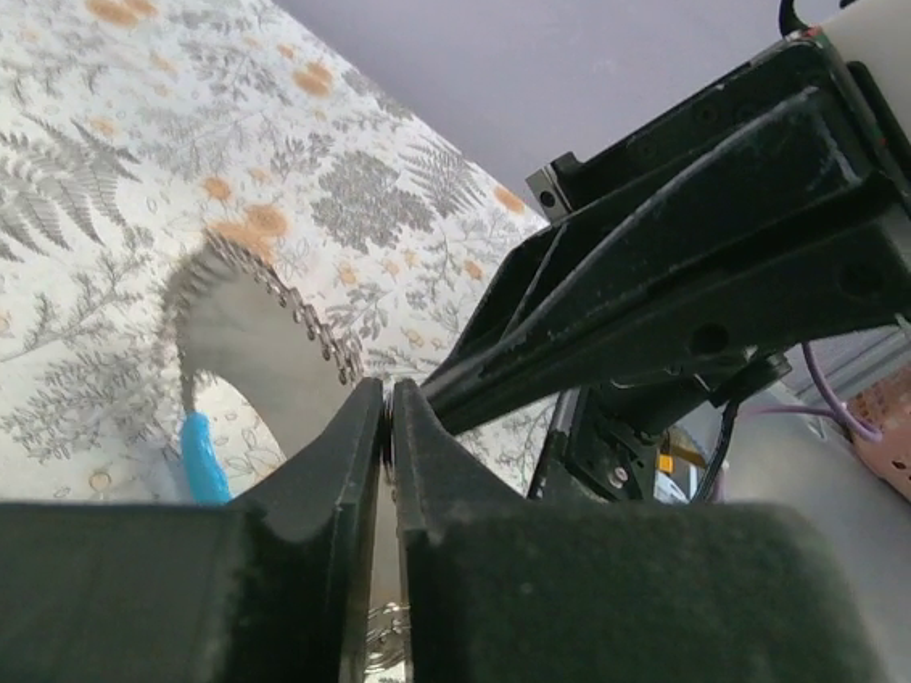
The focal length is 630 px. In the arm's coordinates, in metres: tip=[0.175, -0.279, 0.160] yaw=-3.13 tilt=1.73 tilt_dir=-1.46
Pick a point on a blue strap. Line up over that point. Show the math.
Blue strap: pixel (208, 482)
Spot straight below the gripper: (180, 629)
Gap right in the picture ≈ -0.007 m, ignoring height (the point only appears right of the landing spot because of the viewpoint)
Gap up in the picture ≈ 0.055 m
Picture right, in the arm's axes = (cos(yaw), sin(yaw)) = (cos(-3.13), sin(-3.13)) = (-1.000, -0.012)
Picture up, in the arm's axes = (-sin(yaw), cos(yaw)) = (0.012, -1.000)
Move = gap right × picture right + gap up × picture up = -0.007 × (-1.000, -0.012) + 0.055 × (0.012, -1.000) = (0.008, -0.055) m
Target = tip + move = (0.175, -0.279) + (0.008, -0.055) = (0.183, -0.334) m
Distance to move = √(0.008² + (-0.055)²) = 0.056 m
Lined up before moving (within 0.02 m)? 0.056 ≥ 0.02, so no
